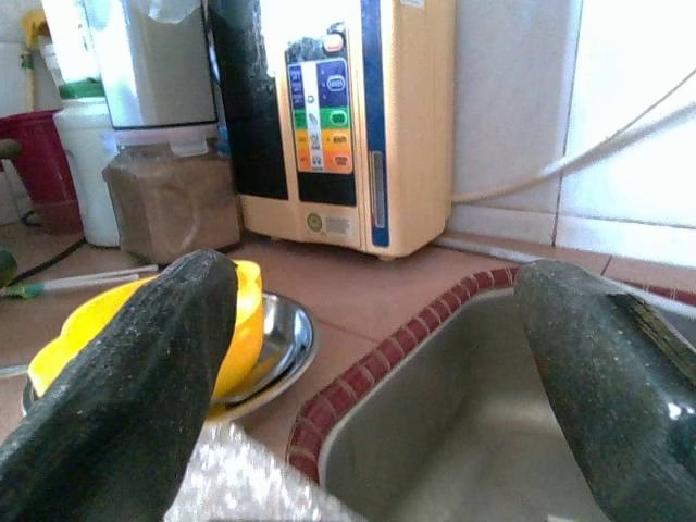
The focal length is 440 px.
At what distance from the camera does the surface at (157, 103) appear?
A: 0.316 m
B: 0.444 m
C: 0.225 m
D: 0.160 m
B

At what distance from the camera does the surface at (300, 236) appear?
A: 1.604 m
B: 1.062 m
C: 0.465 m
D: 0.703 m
C

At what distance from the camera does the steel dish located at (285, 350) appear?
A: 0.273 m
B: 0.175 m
A

